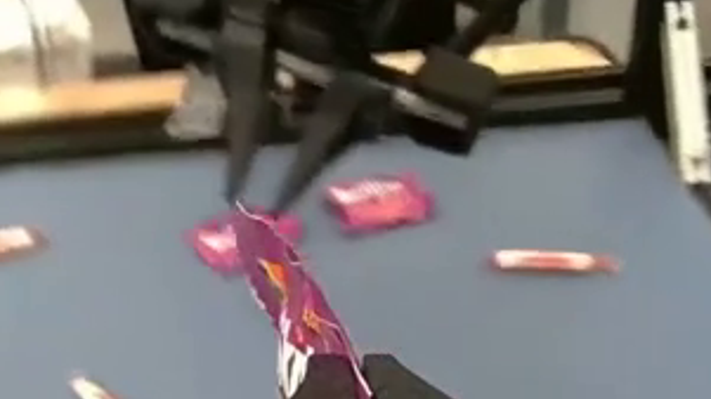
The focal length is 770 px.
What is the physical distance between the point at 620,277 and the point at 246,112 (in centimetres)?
30.6

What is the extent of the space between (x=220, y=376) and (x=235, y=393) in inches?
0.73

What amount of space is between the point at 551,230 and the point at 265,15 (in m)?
0.31

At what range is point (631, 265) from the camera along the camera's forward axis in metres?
0.56

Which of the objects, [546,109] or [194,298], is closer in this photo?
[194,298]

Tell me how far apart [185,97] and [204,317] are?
327 mm

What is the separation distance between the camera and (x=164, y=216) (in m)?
0.66

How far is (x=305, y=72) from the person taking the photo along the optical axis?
0.41 metres

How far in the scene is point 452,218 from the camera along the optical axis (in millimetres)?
623

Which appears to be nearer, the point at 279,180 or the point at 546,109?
the point at 279,180

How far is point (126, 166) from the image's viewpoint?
732 millimetres

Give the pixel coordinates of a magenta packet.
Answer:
(301, 310)

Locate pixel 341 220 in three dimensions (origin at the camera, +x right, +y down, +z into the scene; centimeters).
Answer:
(-1.3, 1.8, 62.8)

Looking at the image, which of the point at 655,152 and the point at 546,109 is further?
the point at 546,109

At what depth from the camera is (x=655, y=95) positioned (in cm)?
71.1

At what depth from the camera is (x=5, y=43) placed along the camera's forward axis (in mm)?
1711

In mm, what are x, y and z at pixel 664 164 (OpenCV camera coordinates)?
(254, -28, 665)

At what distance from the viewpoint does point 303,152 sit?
38.0cm
